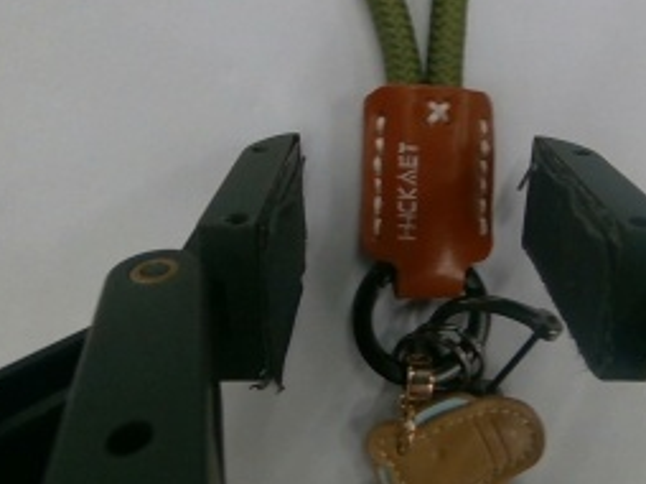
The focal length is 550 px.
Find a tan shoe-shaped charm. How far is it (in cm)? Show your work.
Location: (481, 439)
Opposite edges: (367, 444), (542, 444)
Size in the image = 542 - 367 = 175 px
Physical size ≈ 3.6 cm
Depth = focal length * physical size / size in the image = 550 * 3.6 / 175 = 11.3 cm
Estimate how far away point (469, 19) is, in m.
0.115
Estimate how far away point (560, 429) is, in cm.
12.8
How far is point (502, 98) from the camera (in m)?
0.118
